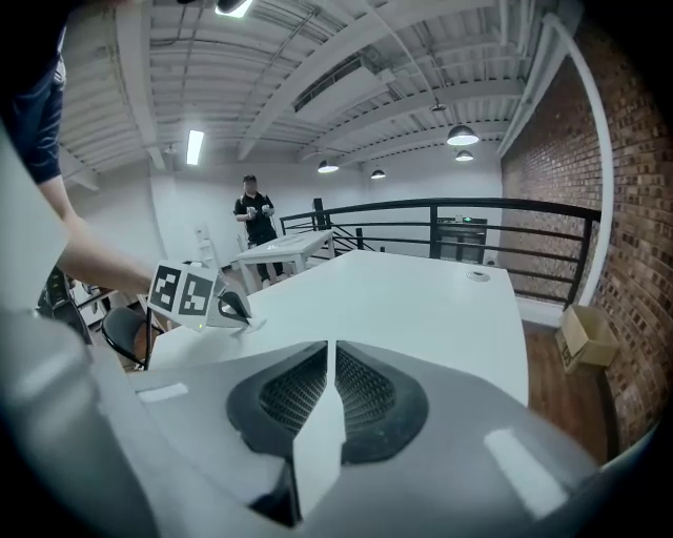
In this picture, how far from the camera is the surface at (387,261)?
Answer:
It's about 0.544 metres away.
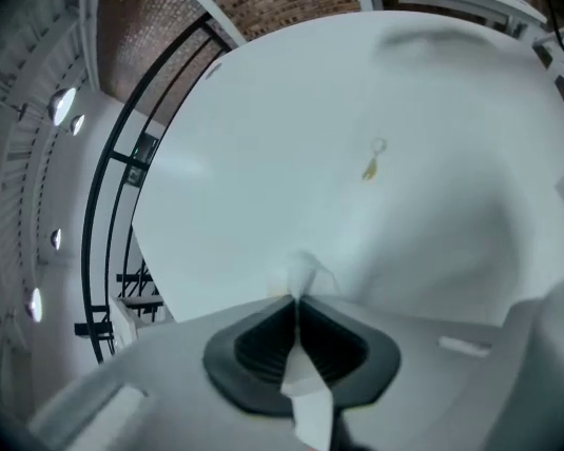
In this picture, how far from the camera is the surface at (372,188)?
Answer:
It's about 0.107 metres away.
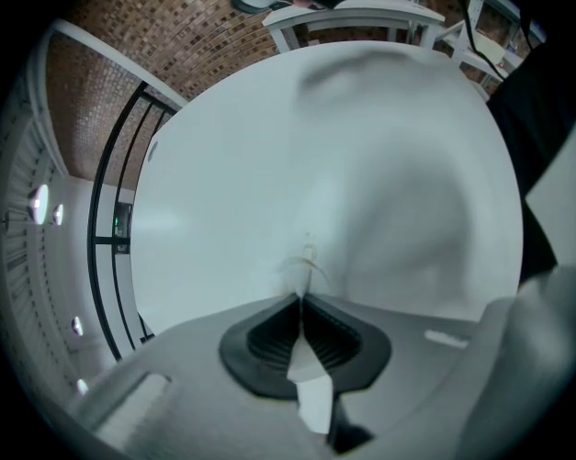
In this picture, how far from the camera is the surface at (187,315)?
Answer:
It's about 0.184 metres away.
